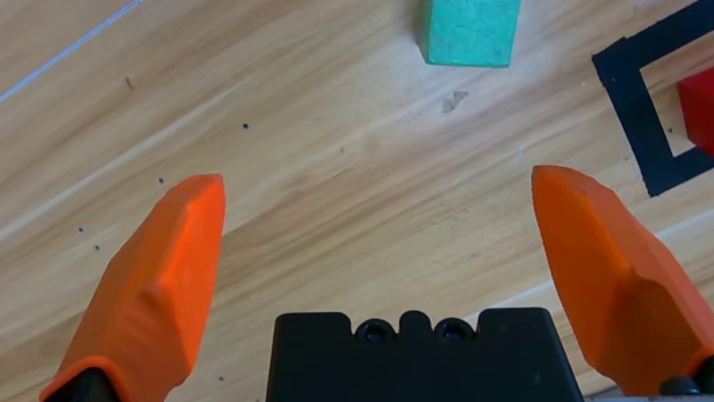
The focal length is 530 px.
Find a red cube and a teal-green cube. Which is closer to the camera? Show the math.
Red cube: pixel (710, 94), depth ~ 26.9 cm
Teal-green cube: pixel (471, 7), depth ~ 24.3 cm
Comparison: 24.3 < 26.9
Closer: teal-green cube
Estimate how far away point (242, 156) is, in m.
0.322
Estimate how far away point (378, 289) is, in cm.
36.0
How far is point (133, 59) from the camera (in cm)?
29.9
